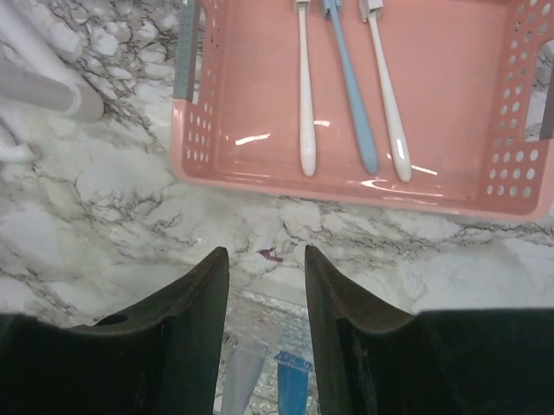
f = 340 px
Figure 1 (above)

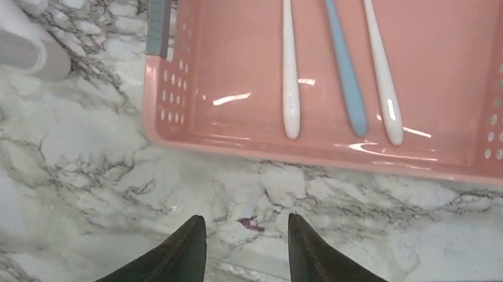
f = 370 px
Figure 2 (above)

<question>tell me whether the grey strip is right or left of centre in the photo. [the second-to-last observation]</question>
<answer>Left.</answer>
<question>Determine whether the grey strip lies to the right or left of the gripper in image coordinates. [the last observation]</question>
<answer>Left.</answer>
